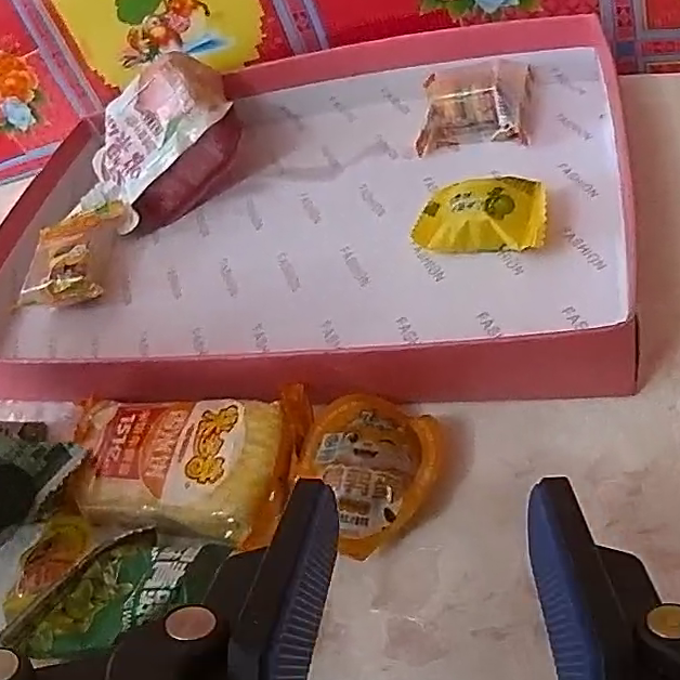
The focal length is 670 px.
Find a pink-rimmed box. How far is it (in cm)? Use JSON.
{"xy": [300, 275], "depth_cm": 24.0}
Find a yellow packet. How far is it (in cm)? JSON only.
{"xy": [498, 211], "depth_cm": 21.3}
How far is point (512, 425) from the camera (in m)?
0.18
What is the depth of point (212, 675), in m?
0.07
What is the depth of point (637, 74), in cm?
28.9
